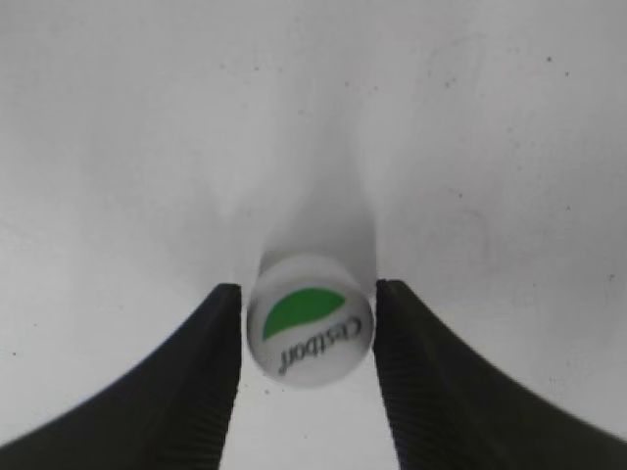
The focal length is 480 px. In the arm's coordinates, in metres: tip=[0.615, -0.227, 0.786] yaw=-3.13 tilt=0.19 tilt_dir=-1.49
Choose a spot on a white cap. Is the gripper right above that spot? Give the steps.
White cap: pixel (311, 334)
Spot straight below the gripper: (311, 317)
Error right in the image ≈ 0.000 m
Error up in the image ≈ 0.001 m
Image right, in the arm's axes = (cos(yaw), sin(yaw)) = (cos(-3.13), sin(-3.13)) = (-1.000, -0.012)
Image up, in the arm's axes = (-sin(yaw), cos(yaw)) = (0.012, -1.000)
Move = error right * image right + error up * image up = 0.000 * (-1.000, -0.012) + 0.001 * (0.012, -1.000) = (0.000, -0.001) m
Target = tip + move = (0.615, -0.227) + (0.000, -0.001) = (0.615, -0.228) m
Length of the move = sqrt(0.000^2 + (-0.001)^2) = 0.001 m
Lined up (within 0.02 m)? 0.001 < 0.02, so yes
